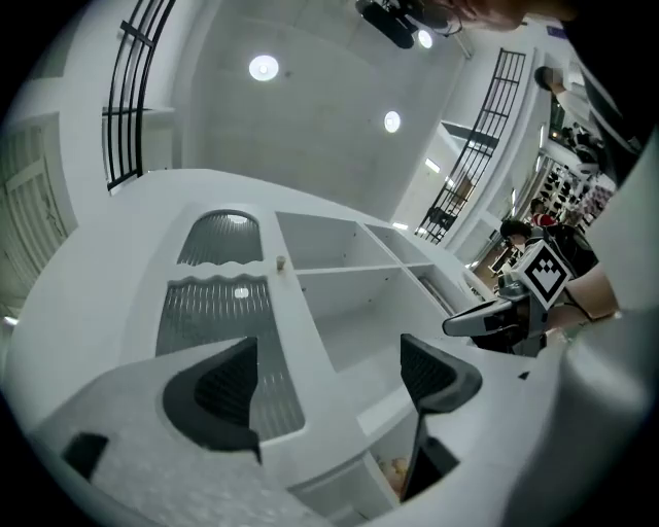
**Tell me how far into the scene the door at 210,319 sits, measured from the camera.
A: 0.68 m
B: 0.36 m
C: 0.10 m
D: 0.19 m**
D

**Tell me how far into the scene the spot at 405,190 sits, measured from the camera.
A: 10.65 m
B: 15.44 m
C: 7.34 m
D: 5.06 m**
D

**Tell me how far into the scene the spot at 360,164 sits, measured from the camera.
A: 9.24 m
B: 4.32 m**
B

**Tell me how far into the scene the spot at 418,144 sits, measured from the camera.
A: 3.94 m
B: 7.86 m**
A

**Tell me how far into the scene the spot at 375,208 sits, measured from the camera.
A: 2.51 m
B: 3.72 m
C: 5.50 m**
C

**Tell me how far into the scene the spot at 271,247 sits, measured from the camera.
A: 0.19 m
B: 0.35 m
C: 0.65 m
D: 0.11 m**
B

**camera to the spot at 384,203 distance pls
A: 9.48 m
B: 3.05 m
C: 5.38 m**
C

**How far is the spot at 428,151 away from the door at 210,319?
A: 11.73 m
B: 6.63 m**
B

